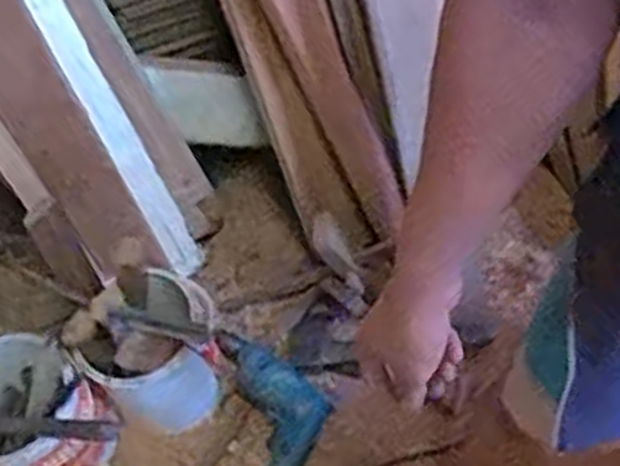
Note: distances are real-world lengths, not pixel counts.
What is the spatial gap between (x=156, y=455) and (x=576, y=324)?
0.796m

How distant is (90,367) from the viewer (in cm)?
120.1

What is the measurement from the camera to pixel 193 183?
1.428 metres

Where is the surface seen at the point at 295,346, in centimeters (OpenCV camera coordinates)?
(-2.2, 17.5, 136.2)

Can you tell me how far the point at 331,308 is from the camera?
1.385 metres

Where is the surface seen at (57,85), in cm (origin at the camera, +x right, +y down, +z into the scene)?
(-32.3, -18.8, 114.3)

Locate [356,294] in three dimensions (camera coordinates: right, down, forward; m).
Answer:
(0.071, 0.094, 1.348)

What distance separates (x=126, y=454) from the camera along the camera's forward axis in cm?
130.2

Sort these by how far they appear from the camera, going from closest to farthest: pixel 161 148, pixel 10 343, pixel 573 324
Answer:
pixel 573 324 < pixel 10 343 < pixel 161 148

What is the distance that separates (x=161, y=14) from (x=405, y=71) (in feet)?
1.314

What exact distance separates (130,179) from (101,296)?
0.568ft

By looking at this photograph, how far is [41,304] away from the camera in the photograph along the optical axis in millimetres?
1518

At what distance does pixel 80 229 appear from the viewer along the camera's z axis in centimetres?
121.1

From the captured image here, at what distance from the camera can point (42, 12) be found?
1.083 meters

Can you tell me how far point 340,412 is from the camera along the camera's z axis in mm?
1303

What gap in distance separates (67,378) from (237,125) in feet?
1.632

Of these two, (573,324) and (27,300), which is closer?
(573,324)

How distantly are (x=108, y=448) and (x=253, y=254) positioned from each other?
403 mm

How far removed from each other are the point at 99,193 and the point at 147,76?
22.8cm

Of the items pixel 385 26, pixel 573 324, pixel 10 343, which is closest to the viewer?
pixel 573 324

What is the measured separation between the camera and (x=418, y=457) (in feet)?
4.127

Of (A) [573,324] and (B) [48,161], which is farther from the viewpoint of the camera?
(B) [48,161]
